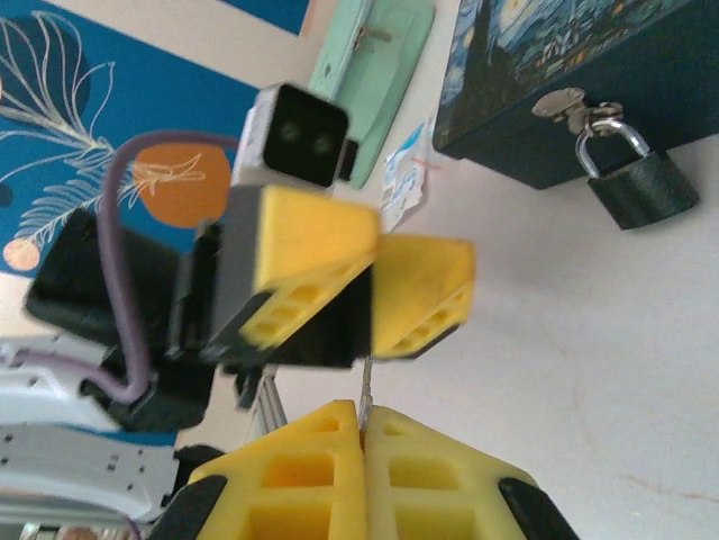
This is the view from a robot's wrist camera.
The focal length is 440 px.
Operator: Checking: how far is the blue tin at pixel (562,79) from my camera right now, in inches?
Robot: 6.4
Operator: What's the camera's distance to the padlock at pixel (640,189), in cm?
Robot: 17.7
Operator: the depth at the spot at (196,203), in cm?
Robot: 74.8
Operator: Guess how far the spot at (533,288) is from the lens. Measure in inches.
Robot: 9.9
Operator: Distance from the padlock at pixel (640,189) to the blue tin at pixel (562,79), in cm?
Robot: 5.7
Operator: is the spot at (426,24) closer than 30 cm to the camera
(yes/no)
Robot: No
